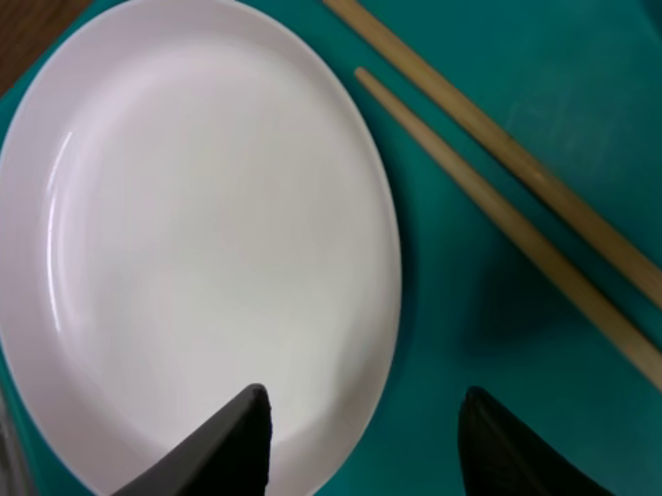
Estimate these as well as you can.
[request] what depth is point x=221, y=307 at
[reply] 6.9 in
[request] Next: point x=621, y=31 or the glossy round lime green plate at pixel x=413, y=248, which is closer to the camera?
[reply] I'd need a view that shows the glossy round lime green plate, and this one doesn't.
[request] Point to the plate, then give the depth in inches.
[reply] x=188, y=236, 7.1 in
[request] Could you tell me how far apart point x=54, y=309 and point x=291, y=372 really are?
[reply] 4.9 in
